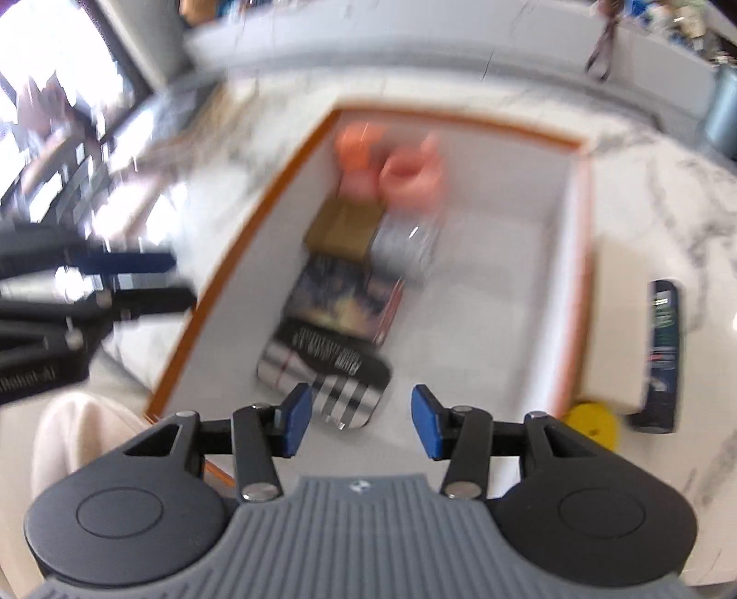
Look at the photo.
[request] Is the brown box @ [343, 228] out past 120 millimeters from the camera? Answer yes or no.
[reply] Yes
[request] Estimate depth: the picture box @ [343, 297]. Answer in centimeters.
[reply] That's 29.1 centimeters.
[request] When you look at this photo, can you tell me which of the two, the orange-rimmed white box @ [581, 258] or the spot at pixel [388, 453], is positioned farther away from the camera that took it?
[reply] Farther: the spot at pixel [388, 453]
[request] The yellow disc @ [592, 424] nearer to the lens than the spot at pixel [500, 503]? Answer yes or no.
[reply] No
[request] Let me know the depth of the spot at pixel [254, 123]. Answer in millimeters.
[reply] That's 503 millimeters.
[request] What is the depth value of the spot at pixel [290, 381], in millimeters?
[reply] Roughly 272 millimeters from the viewpoint.
